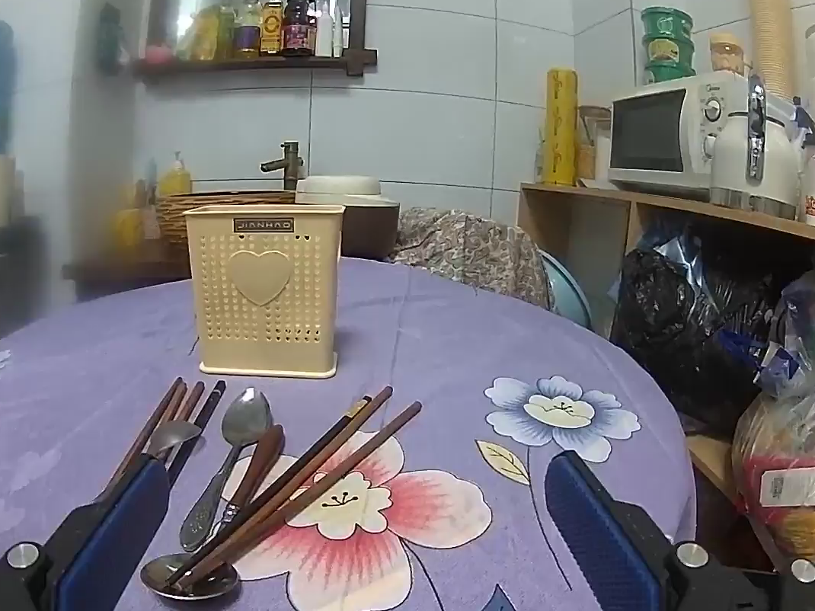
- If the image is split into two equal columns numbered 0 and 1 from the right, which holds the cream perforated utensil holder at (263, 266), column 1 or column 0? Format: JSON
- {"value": "column 1"}
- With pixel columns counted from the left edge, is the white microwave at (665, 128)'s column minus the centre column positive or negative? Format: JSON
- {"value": "positive"}
